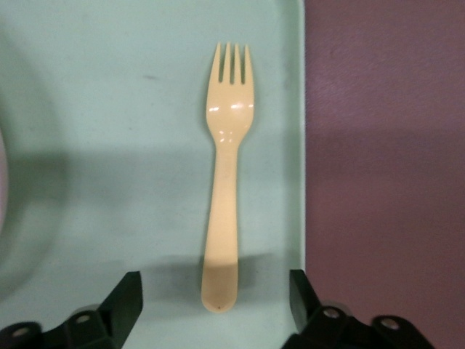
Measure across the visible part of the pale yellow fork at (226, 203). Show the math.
True span ≈ 15.2 cm
Endpoints: (224, 311), (231, 50)
Apparent span = √((231 − 224)² + (311 − 50)²) = 261 px
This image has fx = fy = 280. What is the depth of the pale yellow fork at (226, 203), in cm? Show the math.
Distance from the camera = focal length × true span ÷ apparent span = 280 × 15.2 ÷ 261 = 16.3 cm
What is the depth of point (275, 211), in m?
0.169
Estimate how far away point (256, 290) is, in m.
0.177
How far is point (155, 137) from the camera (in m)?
0.156
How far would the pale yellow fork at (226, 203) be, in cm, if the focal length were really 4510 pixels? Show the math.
Distance from the camera = focal length × true span ÷ apparent span = 4510 × 15.2 ÷ 261 = 262.7 cm
